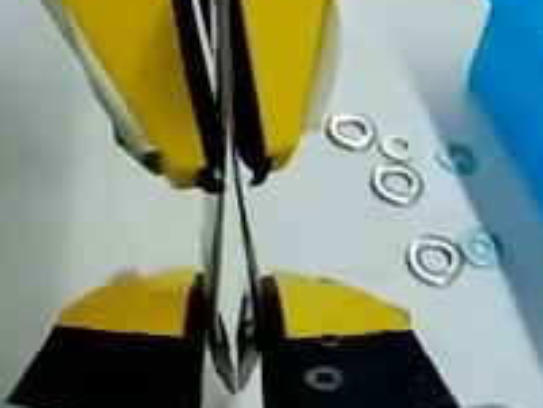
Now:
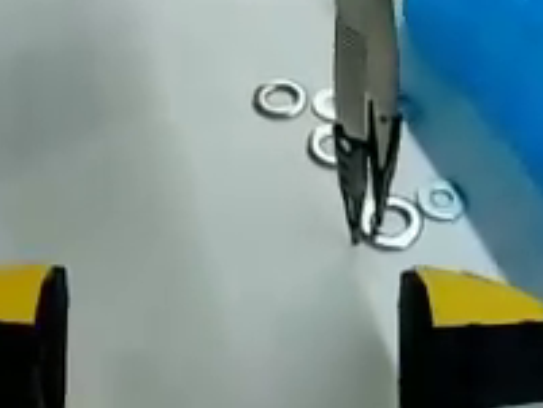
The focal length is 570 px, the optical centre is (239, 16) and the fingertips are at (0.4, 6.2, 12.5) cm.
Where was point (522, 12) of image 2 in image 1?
out of view
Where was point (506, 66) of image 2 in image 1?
out of view
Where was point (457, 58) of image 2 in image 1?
[512, 124]
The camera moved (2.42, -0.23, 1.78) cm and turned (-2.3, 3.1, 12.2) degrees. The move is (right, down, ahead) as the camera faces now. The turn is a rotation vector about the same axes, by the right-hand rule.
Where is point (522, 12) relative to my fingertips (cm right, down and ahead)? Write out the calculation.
In image 1: out of view, so can't triangulate
Estimated depth ≈ 15.5 cm
Right of the camera ≈ 8.4 cm
Down from the camera ≈ -0.1 cm
Offset = (right, down, depth) − fingertips = (8.4, -0.1, 15.5) − (0.4, 6.2, 12.5) = (8.0, -6.3, 3.0) cm
Is that point where the fingertips would close? no
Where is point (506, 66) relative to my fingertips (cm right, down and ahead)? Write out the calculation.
In image 1: out of view, so can't triangulate
Estimated depth ≈ 16.9 cm
Right of the camera ≈ 8.6 cm
Down from the camera ≈ 1.6 cm
Offset = (right, down, depth) − fingertips = (8.6, 1.6, 16.9) − (0.4, 6.2, 12.5) = (8.2, -4.6, 4.4) cm
Is that point where the fingertips would close? no
